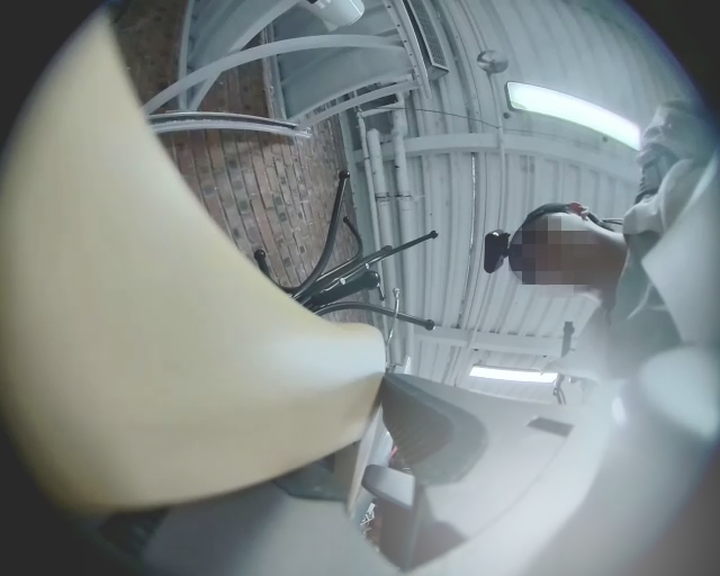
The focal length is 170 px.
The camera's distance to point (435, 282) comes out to one hundred seventy-eight centimetres.
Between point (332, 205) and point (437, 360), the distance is two hundred fifty-two centimetres.
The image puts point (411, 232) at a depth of one hundred twenty-three centimetres.
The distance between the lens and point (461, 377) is two hundred thirty-two centimetres.
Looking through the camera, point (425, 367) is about two hundred fifty-seven centimetres away.
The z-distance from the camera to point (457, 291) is one hundred seventy-two centimetres.
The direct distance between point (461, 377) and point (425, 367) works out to sixty-one centimetres.
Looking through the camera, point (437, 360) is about two hundred thirty-nine centimetres away.
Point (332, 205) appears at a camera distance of one hundred seven centimetres.
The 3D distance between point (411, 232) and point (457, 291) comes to ninety-five centimetres.
